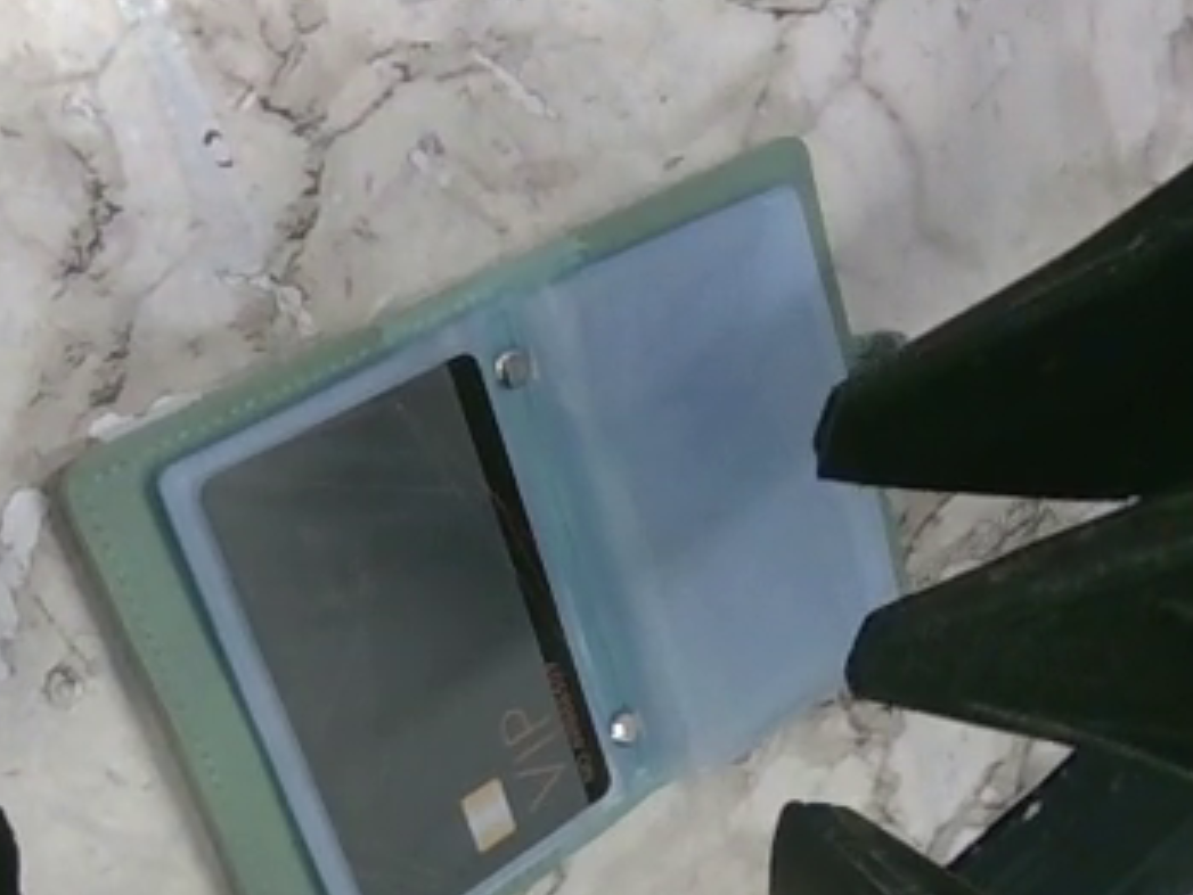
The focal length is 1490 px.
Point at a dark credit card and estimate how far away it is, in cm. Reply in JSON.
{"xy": [364, 520], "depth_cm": 23.5}
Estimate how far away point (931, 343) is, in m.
0.206
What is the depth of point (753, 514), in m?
0.279
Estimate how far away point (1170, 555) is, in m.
0.165
